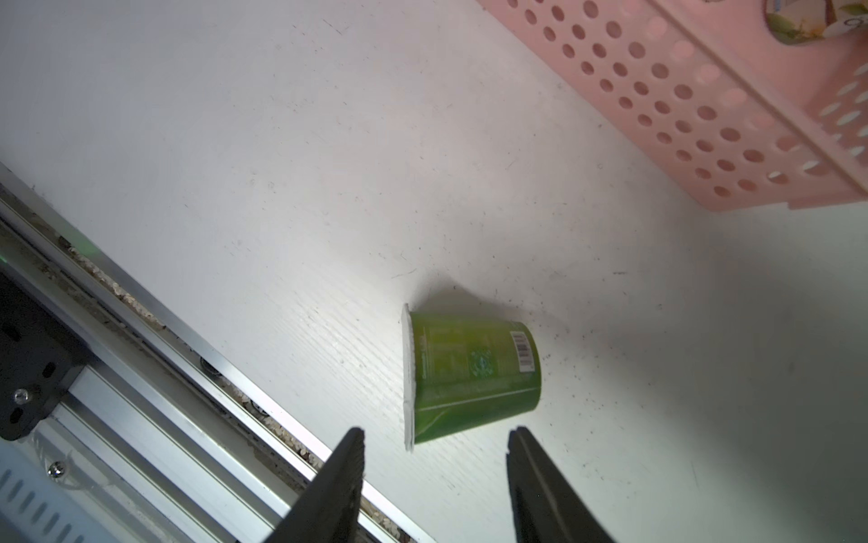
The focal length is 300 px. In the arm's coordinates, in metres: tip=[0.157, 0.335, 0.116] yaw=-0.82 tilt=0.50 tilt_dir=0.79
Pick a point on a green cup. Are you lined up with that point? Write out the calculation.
Green cup: at (471, 360)
Going straight down, the gripper lands at: (438, 393)
Gap right in the image ≈ 0.016 m
Gap up in the image ≈ 0.011 m
Image right, in the arm's axes = (cos(yaw), sin(yaw)) = (cos(-0.82), sin(-0.82)) = (0.682, -0.731)
Image up, in the arm's axes = (-sin(yaw), cos(yaw)) = (0.731, 0.682)
Move = gap right × image right + gap up × image up = 0.016 × (0.682, -0.731) + 0.011 × (0.731, 0.682) = (0.019, -0.004) m
Goal = tip + move = (0.157, 0.335) + (0.019, -0.004) = (0.176, 0.331) m
Length of the move = √(0.019² + (-0.004)²) = 0.019 m
Lined up (within 0.02 m)? 0.019 < 0.02, so yes
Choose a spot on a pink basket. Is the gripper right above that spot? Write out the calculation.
Pink basket: at (742, 110)
Going straight down, the gripper lands at: (438, 393)
Gap right in the image ≈ 0.137 m
Gap up in the image ≈ 0.120 m
Image right, in the arm's axes = (cos(yaw), sin(yaw)) = (cos(-0.82), sin(-0.82)) = (0.682, -0.731)
Image up, in the arm's axes = (-sin(yaw), cos(yaw)) = (0.731, 0.682)
Move = gap right × image right + gap up × image up = 0.137 × (0.682, -0.731) + 0.120 × (0.731, 0.682) = (0.181, -0.018) m
Goal = tip + move = (0.157, 0.335) + (0.181, -0.018) = (0.338, 0.317) m
Length of the move = √(0.181² + (-0.018)²) = 0.182 m
Lined up (within 0.02 m)? 0.182 ≥ 0.02, so no
